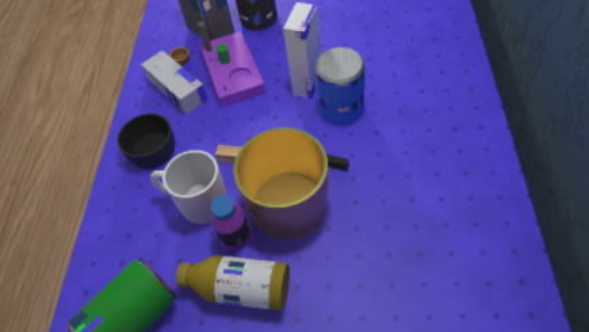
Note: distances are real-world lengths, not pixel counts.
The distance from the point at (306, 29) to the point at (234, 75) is 19 cm.
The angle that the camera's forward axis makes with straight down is 33 degrees.
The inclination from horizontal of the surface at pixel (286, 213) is 89 degrees.
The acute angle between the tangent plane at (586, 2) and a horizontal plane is 90 degrees.
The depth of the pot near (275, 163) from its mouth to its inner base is 10 cm.
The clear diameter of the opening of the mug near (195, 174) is 7 cm.
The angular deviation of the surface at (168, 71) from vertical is 90 degrees.
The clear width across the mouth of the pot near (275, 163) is 11 cm.
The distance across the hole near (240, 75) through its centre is 4 cm.
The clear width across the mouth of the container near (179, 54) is 3 cm.
